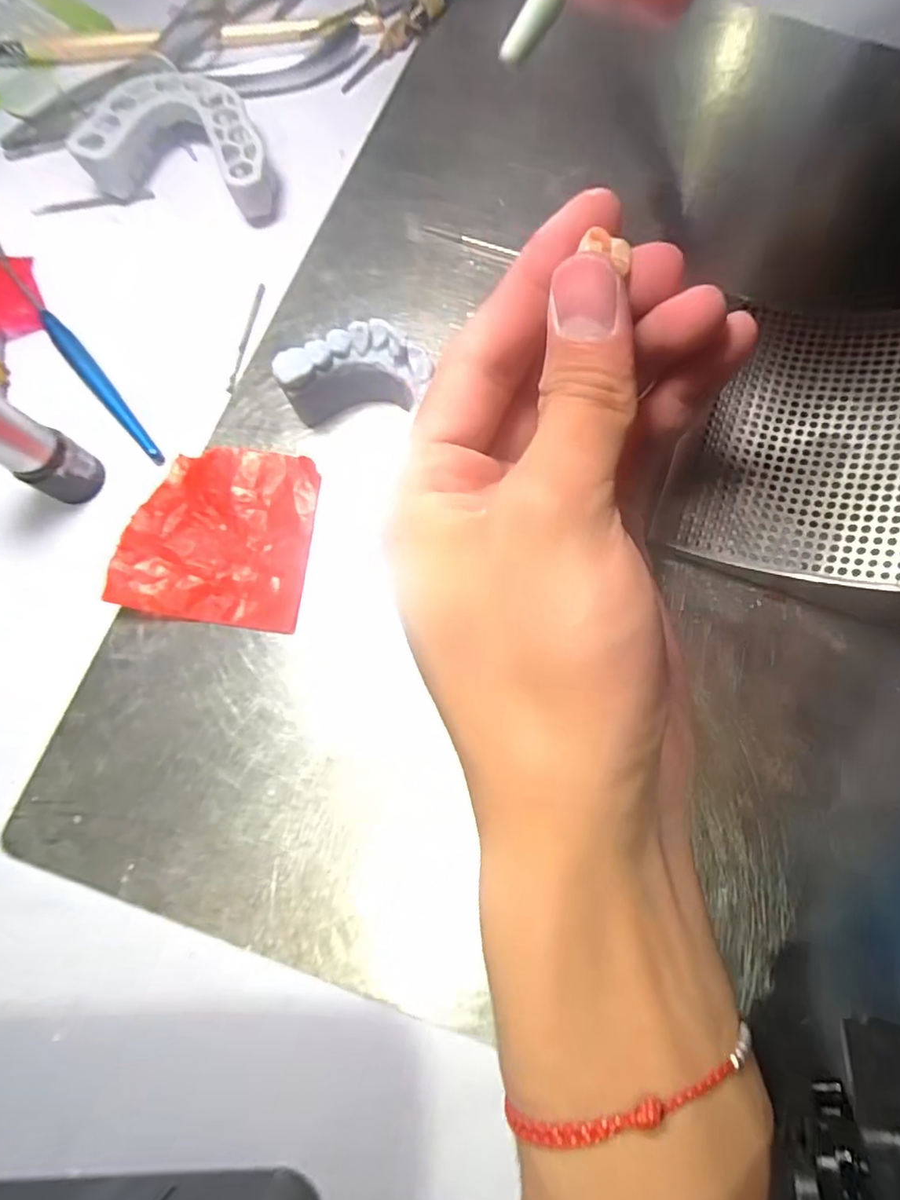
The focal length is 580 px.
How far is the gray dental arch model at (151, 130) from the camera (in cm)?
21.2
